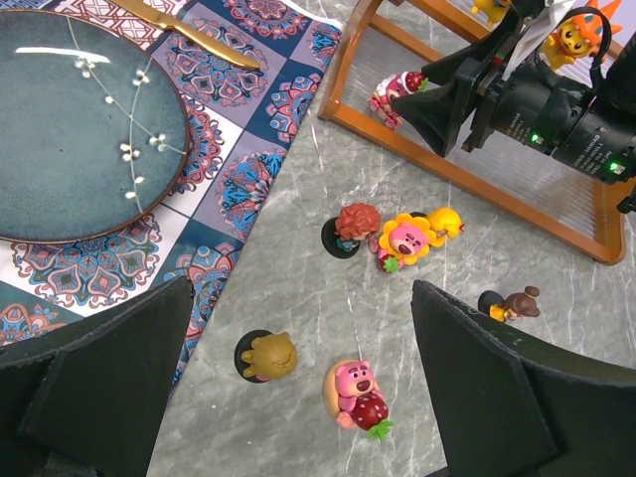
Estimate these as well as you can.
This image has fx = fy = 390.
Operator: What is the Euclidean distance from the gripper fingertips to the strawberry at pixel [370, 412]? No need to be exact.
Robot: 228 mm
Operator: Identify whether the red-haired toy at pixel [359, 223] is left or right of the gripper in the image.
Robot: right
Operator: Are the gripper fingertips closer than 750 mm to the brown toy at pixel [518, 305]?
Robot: yep
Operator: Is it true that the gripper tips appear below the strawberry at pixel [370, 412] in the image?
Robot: nope
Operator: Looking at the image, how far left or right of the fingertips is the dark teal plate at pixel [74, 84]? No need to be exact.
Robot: left by 216 mm
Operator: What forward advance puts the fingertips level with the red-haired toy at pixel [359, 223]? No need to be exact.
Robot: 171 mm
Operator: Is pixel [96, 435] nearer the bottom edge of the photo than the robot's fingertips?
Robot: yep
